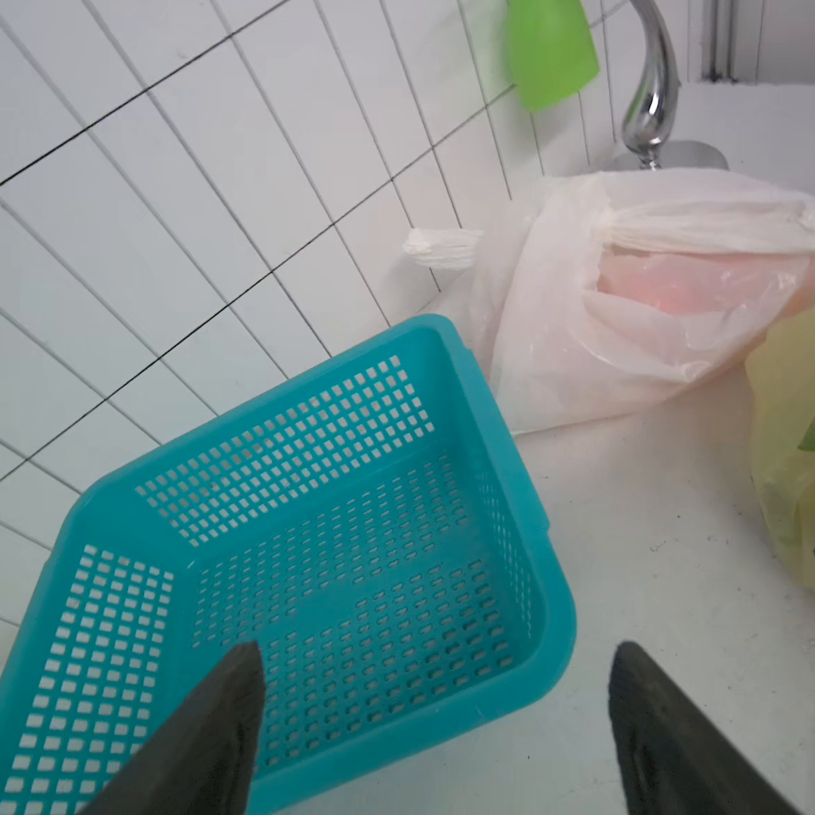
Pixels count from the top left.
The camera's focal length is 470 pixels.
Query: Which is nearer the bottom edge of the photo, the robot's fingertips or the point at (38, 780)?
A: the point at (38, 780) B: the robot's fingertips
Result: A
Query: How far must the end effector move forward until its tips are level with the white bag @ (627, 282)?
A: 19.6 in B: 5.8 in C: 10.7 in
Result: C
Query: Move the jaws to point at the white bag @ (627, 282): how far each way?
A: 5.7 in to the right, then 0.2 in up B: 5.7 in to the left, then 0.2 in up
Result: A
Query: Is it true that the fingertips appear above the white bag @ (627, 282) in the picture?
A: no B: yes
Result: A
